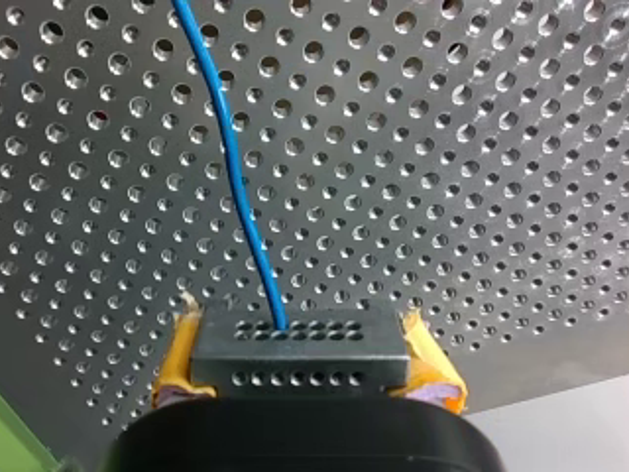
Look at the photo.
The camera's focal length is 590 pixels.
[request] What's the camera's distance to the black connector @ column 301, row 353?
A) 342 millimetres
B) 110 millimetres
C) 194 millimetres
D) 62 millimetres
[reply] B
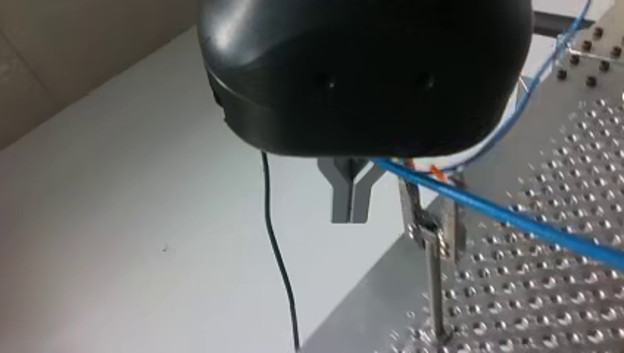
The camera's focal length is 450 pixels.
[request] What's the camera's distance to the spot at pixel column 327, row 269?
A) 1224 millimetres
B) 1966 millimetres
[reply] A
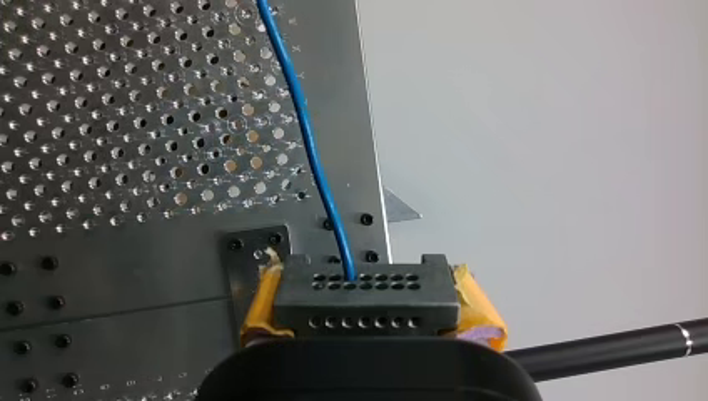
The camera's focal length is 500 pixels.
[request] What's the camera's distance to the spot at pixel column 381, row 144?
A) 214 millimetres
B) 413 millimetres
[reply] B
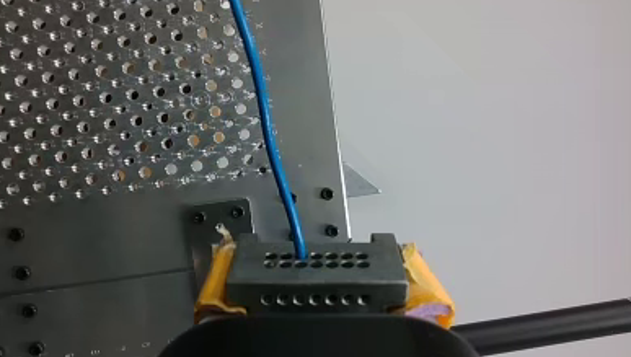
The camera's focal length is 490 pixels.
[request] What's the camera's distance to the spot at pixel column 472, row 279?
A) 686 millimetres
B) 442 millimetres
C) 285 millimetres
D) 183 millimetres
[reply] B
